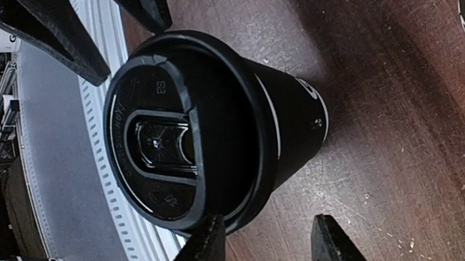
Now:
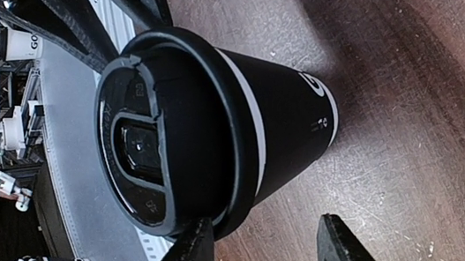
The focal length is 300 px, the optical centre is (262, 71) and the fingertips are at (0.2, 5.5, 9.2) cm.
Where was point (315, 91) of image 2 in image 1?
[310, 94]
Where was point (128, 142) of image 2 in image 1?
[142, 139]
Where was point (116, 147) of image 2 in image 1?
[129, 144]
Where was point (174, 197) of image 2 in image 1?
[206, 189]
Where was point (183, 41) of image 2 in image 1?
[206, 42]
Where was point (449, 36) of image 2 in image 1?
[432, 53]
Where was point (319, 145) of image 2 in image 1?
[316, 144]
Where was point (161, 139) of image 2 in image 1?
[195, 132]
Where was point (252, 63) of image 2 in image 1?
[259, 68]
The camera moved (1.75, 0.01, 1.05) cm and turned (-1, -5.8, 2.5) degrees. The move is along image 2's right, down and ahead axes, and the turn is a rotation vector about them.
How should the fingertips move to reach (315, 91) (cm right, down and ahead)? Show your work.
In image 1: (310, 94)
Lens distortion: small
Corrected for the turn = (310, 94) rotated by (1, 5.8, -2.5) degrees = (343, 86)
Disparity in x = 343 - 315 = 28 px
Pixels from centre = 343 - 262 = 81 px
Depth = (focal length * move right - pixels from centre * move ahead) / disparity = (300 * 1.75 - 81 * 1.05) / 28 = (525 - 85.05) / 28 = 439.95 / 28 = 15.7 cm
Right of the camera = (x - centre x) * depth / focal length = (315 - 262) * 15.7 / 300 = 2.8 cm
Down from the camera = (y - centre y) * depth / focal length = (91 - 71) * 15.7 / 300 = 1.0 cm
From the fingertips = (right, down, depth) - fingertips = (2.8, 1.0, 15.7) - (0.2, 5.5, 9.2) = (2.6, -4.5, 6.5) cm
If I closed now, would that point be between the fingertips? no
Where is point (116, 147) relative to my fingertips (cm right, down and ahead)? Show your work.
In image 1: (129, 144)
Lens distortion: too large to triangulate
Depth by eye ~ 11.0 cm
Right of the camera ~ -6.0 cm
Down from the camera ~ 3.1 cm
From the fingertips = (right, down, depth) - fingertips = (-6.0, 3.1, 11.0) - (0.2, 5.5, 9.2) = (-6.2, -2.4, 1.8) cm
If I closed now, would that point be between the fingertips? no
